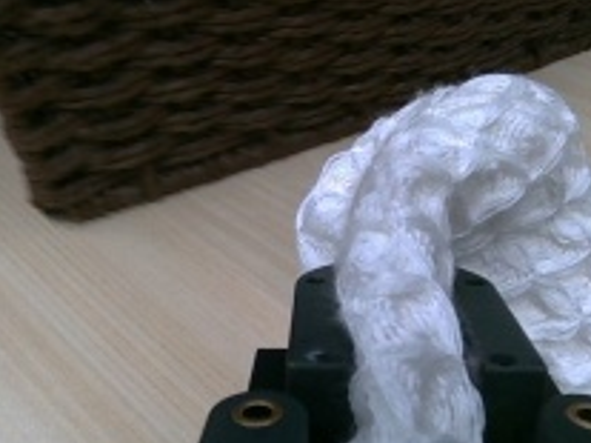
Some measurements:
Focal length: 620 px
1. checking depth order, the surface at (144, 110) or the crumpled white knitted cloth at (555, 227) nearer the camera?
The crumpled white knitted cloth at (555, 227).
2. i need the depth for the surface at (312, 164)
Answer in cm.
22.5 centimetres or so.
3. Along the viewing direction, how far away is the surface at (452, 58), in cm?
Depth: 23.7 centimetres.
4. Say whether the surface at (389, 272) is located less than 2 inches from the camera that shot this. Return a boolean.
False
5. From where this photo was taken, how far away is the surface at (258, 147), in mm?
That's 219 millimetres.
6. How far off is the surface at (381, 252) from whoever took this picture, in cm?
About 8.9 centimetres from the camera.
